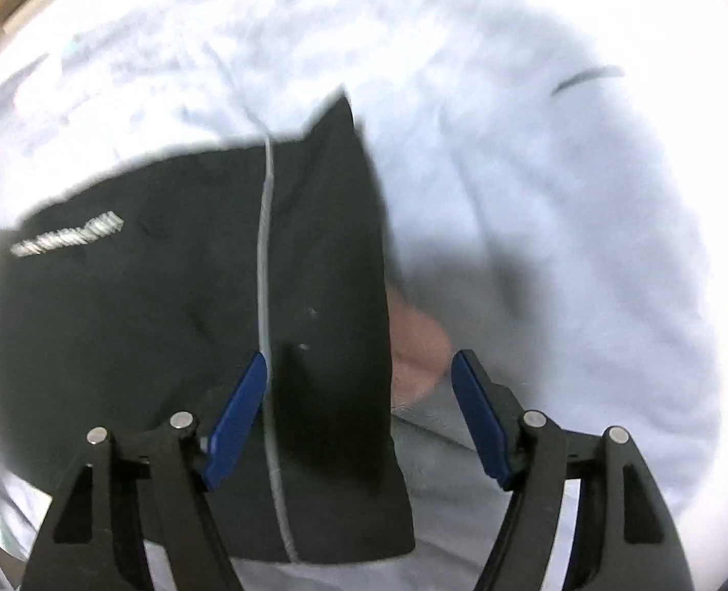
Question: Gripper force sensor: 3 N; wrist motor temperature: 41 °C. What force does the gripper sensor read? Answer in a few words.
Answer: 3 N

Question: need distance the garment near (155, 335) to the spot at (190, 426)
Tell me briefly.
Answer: Just about 0.129 m.

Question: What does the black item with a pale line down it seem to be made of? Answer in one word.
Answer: Fabric

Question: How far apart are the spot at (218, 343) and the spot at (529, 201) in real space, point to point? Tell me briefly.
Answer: It's about 0.212 m.

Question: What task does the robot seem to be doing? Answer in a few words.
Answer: handling or folding cloth items

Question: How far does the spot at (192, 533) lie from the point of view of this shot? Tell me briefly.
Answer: Depth: 0.041 m.

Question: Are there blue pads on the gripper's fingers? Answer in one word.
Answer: Yes

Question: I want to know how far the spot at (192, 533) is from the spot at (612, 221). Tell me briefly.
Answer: 0.241 m

